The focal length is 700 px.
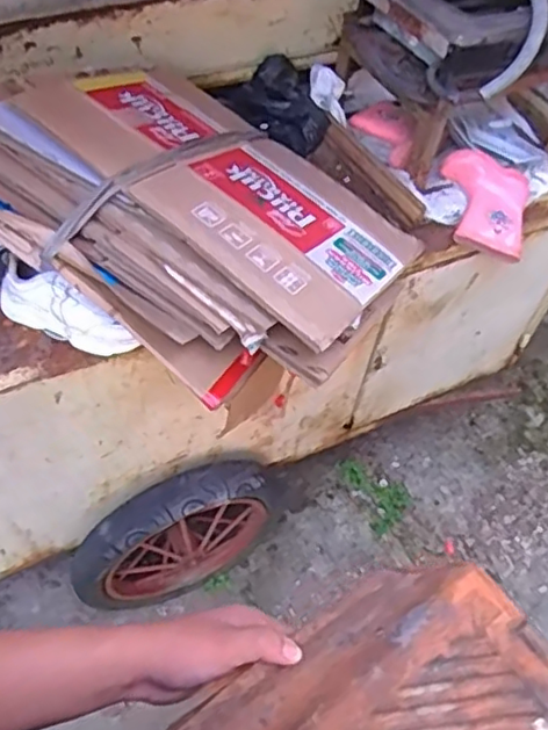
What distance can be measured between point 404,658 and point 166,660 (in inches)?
7.14

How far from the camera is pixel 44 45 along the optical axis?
1.255 meters

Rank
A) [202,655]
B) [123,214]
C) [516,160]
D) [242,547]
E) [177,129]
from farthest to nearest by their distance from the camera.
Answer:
[242,547] → [516,160] → [177,129] → [123,214] → [202,655]

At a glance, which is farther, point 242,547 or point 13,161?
point 242,547

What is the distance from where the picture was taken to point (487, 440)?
2028mm

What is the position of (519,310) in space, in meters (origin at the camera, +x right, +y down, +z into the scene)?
(0.548, -0.124, 1.587)

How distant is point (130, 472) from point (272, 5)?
1007 mm

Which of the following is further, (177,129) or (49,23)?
(49,23)

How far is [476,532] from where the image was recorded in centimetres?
183.8

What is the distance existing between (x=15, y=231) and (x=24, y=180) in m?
0.081

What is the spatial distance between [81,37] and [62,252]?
0.608m

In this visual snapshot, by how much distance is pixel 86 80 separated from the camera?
1087mm

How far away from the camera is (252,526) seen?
1.617 m

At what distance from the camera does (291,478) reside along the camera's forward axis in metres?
1.807

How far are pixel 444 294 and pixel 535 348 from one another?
1.015 meters

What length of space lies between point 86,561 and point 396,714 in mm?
909

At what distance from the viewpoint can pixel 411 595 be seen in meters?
0.595

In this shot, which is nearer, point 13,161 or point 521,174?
point 13,161

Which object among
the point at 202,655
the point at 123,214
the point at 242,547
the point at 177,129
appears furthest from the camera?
the point at 242,547

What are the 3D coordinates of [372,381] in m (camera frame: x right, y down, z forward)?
(0.211, 0.035, 1.533)

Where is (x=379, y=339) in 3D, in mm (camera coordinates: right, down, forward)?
(209, -52, 1416)

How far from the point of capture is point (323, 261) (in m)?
1.011

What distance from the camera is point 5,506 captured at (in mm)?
1195
